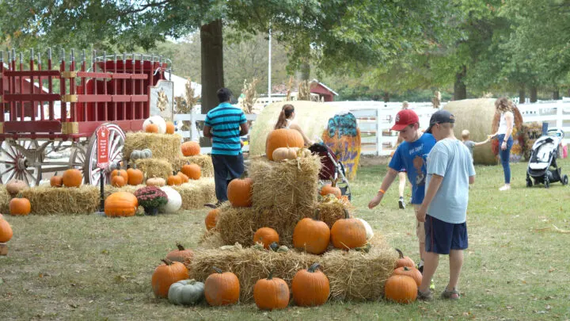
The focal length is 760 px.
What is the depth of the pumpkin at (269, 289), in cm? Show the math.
Opposite edges: (253, 291), (290, 291)
True size ≈ 30.2 cm
Size in pixels = 290 - 253 = 37 px
Depth = focal length · true size / size in pixels = 760 · 30.2 / 37 = 620.3 cm
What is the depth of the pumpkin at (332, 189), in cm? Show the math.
Opposite edges: (320, 192), (341, 192)
True size ≈ 21.0 cm
Size in pixels = 341 - 320 = 21 px
Depth = focal length · true size / size in pixels = 760 · 21.0 / 21 = 760.0 cm
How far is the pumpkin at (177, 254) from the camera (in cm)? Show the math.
Opposite edges: (170, 251), (189, 262)
True size ≈ 21.1 cm
Size in pixels = √((189 - 170)² + (262 - 251)²) = 22 px
Depth = focal length · true size / size in pixels = 760 · 21.1 / 22 = 728.9 cm
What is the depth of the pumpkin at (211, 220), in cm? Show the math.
Opposite edges: (213, 208), (208, 230)
True size ≈ 23.7 cm
Size in pixels = √((213 - 208)² + (230 - 208)²) = 23 px
Depth = focal length · true size / size in pixels = 760 · 23.7 / 23 = 783.1 cm
